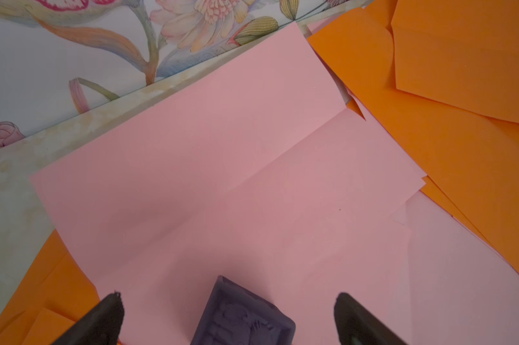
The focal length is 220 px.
the orange sheet seen at (482, 171) separation from fingertips ... 275 millimeters
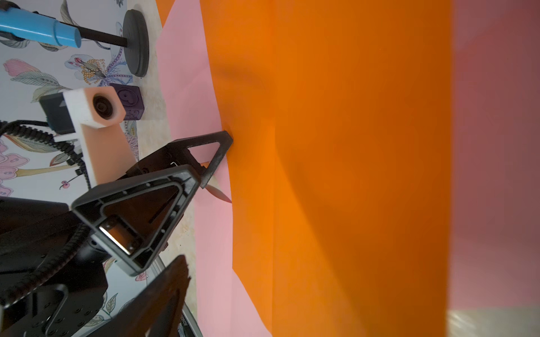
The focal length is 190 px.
the pink sheet seen at (227, 314) separation from fingertips ... 251 millimeters
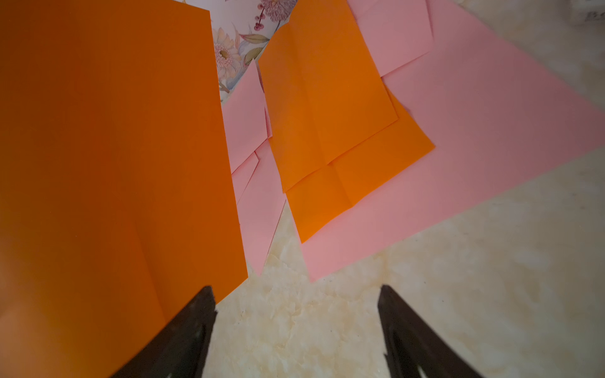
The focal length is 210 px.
the pink paper seen at (507, 123) separation from fingertips ... 206 millimeters
